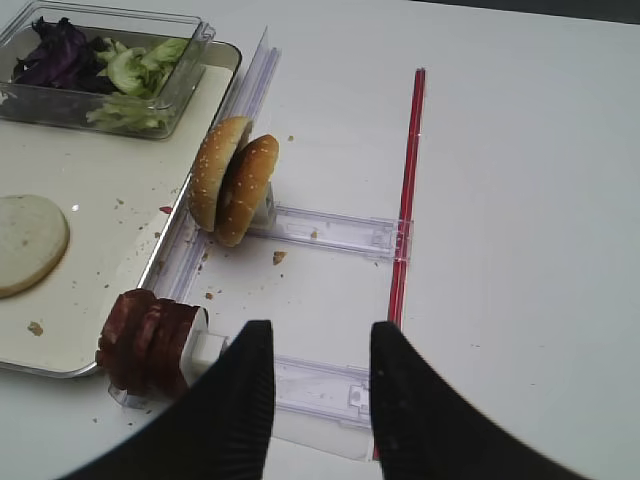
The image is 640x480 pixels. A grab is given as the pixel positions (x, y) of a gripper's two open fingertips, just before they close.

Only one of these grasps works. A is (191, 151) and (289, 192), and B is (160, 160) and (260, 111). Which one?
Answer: A

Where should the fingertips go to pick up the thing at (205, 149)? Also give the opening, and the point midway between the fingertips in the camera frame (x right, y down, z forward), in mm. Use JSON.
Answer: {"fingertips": [[190, 159], [286, 185]], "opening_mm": 75, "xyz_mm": [-61, -38, 353]}

